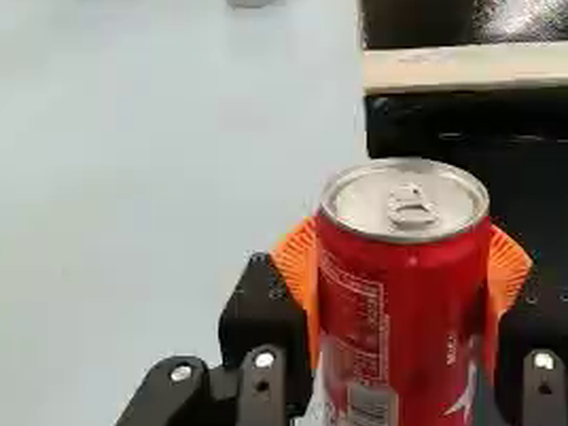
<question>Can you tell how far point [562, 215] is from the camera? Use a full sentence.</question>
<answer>From the lens, point [562, 215] is about 0.37 meters away.</answer>
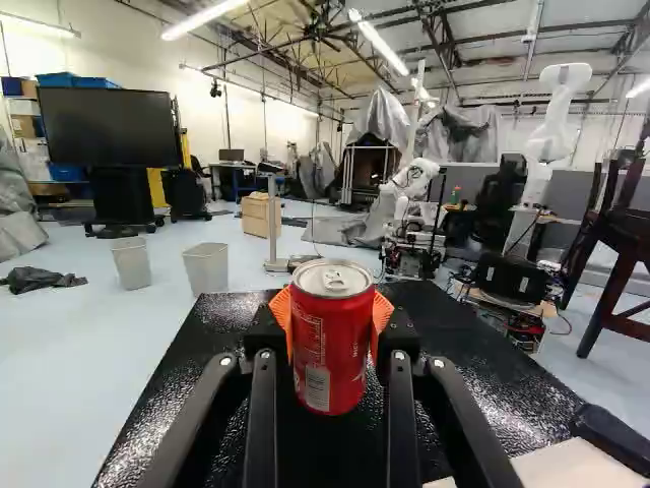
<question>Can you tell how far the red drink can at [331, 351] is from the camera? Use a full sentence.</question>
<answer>From the lens, the red drink can at [331, 351] is about 0.16 meters away.</answer>
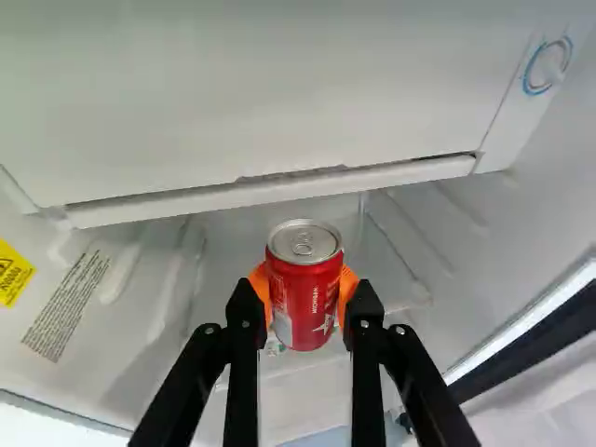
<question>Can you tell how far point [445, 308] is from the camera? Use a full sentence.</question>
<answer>From the lens, point [445, 308] is about 0.34 meters away.</answer>
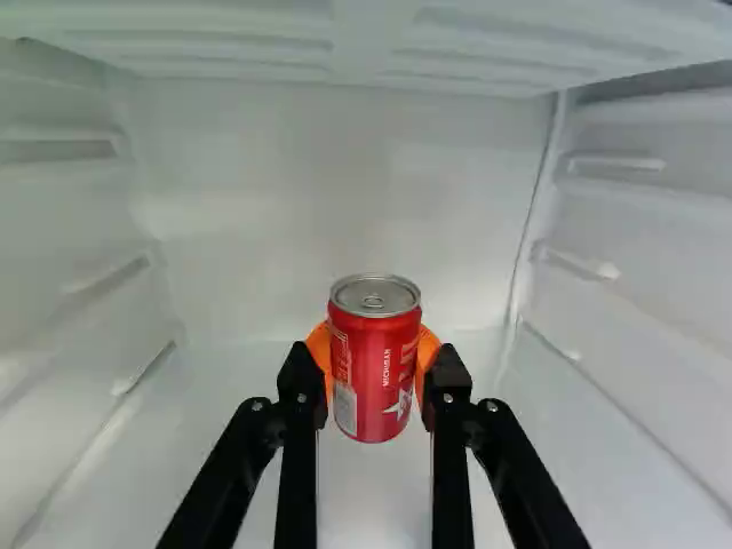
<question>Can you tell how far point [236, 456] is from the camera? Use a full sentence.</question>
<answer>From the lens, point [236, 456] is about 0.10 meters away.</answer>
